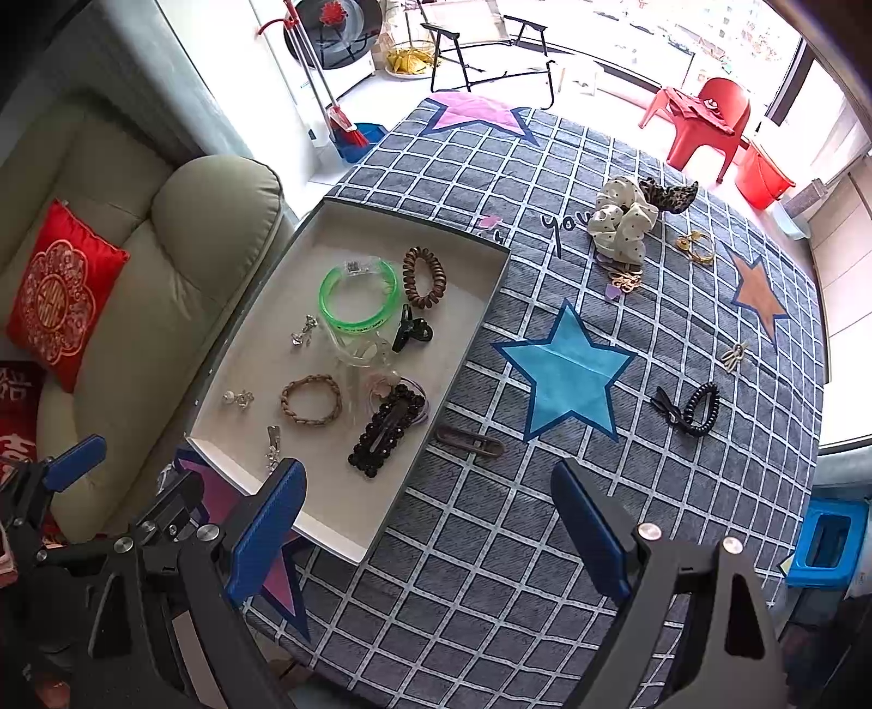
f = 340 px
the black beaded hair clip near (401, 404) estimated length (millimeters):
80
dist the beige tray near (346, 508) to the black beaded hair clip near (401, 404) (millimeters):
103
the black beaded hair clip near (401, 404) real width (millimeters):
28
